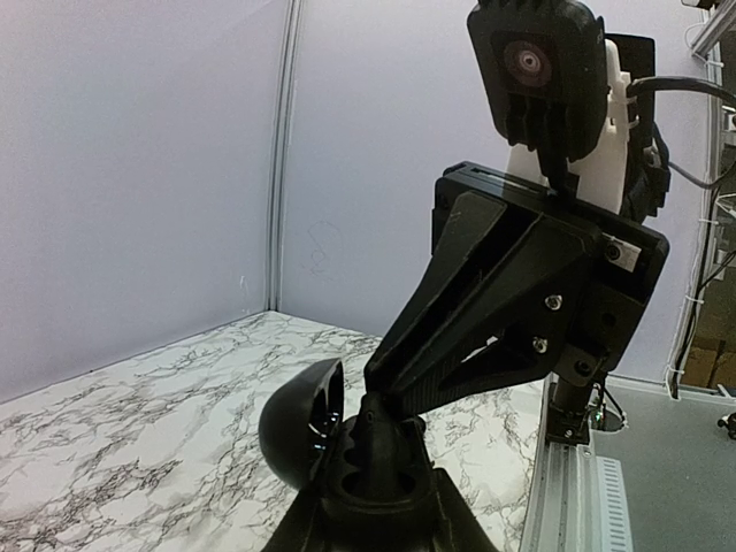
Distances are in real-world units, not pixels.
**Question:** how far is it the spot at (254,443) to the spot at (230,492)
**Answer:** The estimated distance from the spot at (230,492) to the spot at (254,443) is 98 mm.

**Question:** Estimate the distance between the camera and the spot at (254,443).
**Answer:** In camera coordinates, the spot at (254,443) has a depth of 456 mm.

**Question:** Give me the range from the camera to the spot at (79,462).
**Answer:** The camera depth at the spot at (79,462) is 342 mm.

